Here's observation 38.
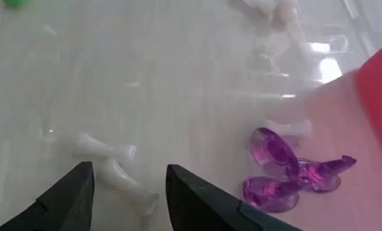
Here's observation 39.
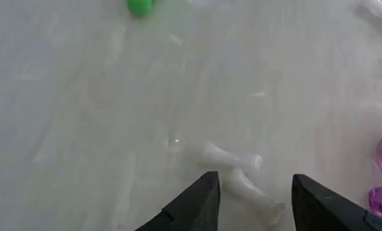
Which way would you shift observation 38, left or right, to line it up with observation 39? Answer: right
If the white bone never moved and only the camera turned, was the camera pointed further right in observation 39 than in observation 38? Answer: no
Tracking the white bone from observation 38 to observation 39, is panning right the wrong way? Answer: no
